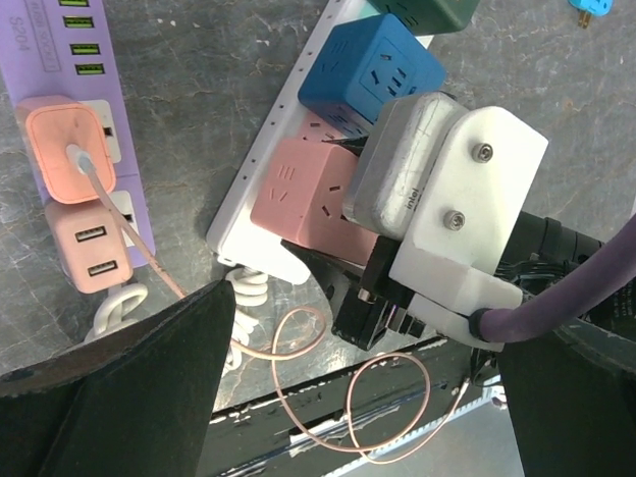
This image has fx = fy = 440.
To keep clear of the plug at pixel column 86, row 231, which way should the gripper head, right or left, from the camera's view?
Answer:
right
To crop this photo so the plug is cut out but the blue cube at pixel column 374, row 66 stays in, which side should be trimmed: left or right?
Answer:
left
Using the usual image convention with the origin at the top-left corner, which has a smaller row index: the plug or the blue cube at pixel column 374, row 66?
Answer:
the blue cube
